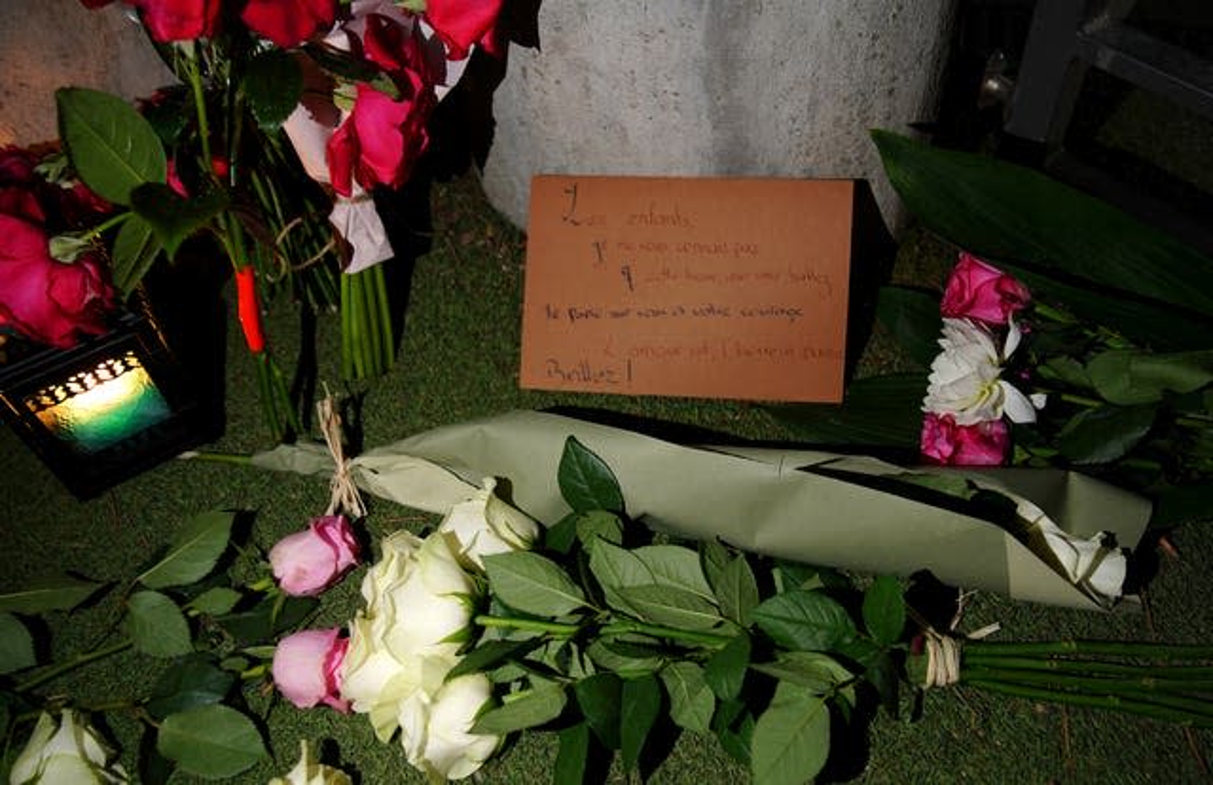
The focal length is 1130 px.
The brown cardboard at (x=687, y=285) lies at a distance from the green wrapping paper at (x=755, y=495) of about 0.187 m.
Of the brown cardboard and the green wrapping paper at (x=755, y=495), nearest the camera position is the green wrapping paper.
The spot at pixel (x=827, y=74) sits 0.752 m from the camera.
